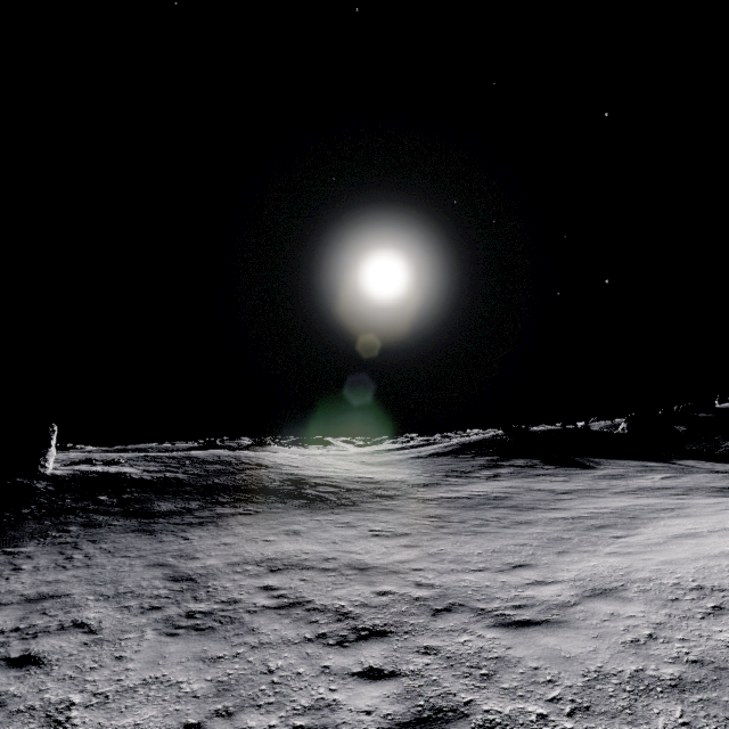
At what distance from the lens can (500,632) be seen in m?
5.51

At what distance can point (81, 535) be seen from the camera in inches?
524

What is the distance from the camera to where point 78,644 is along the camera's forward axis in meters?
6.33

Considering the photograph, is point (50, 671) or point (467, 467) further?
point (467, 467)

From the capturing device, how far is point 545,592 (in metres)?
6.73

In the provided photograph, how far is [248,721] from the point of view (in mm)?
4250

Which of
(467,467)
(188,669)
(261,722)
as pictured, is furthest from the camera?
(467,467)

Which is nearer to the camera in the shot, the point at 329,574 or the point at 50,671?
the point at 50,671

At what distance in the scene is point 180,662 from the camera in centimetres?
556

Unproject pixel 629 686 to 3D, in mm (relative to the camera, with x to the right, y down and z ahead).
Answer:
(2875, 3493, 3957)

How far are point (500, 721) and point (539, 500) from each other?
42.6 feet

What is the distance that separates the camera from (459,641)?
5.45 meters

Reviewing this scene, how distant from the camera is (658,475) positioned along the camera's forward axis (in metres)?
18.7

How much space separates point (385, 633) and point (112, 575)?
7825mm

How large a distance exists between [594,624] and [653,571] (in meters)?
2.59

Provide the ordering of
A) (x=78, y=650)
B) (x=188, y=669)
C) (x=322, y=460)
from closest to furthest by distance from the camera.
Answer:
(x=188, y=669) → (x=78, y=650) → (x=322, y=460)

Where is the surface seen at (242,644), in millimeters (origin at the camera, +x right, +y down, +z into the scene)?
(-2000, 4567, 5953)

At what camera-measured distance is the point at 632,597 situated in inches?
233

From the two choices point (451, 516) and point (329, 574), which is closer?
point (329, 574)

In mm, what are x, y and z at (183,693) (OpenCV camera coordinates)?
(-2397, 4363, 4840)

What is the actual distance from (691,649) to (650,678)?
0.78 meters

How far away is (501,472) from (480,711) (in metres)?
20.7

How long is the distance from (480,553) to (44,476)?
77.0 ft
